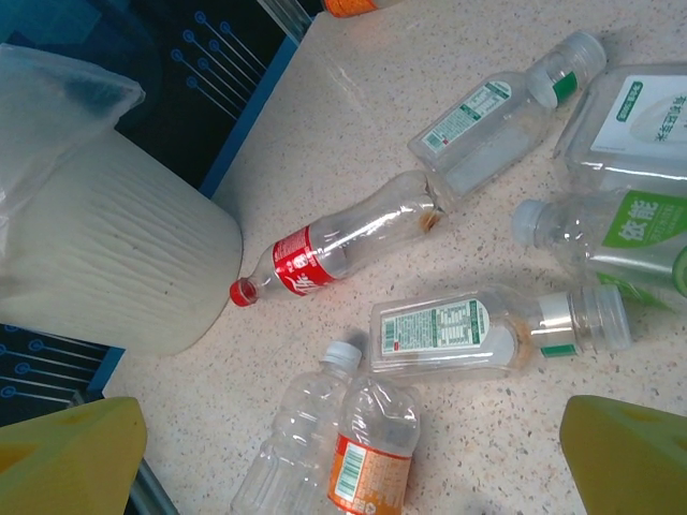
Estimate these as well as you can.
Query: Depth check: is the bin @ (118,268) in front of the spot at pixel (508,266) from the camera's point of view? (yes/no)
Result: No
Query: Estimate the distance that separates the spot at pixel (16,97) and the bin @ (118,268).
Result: 16.7 cm
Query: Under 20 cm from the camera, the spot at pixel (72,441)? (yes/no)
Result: Yes
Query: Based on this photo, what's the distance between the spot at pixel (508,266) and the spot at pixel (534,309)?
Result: 7.6 cm
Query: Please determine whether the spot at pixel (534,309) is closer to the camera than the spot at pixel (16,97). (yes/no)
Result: Yes
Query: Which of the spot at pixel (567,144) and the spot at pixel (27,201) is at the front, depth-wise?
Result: The spot at pixel (567,144)
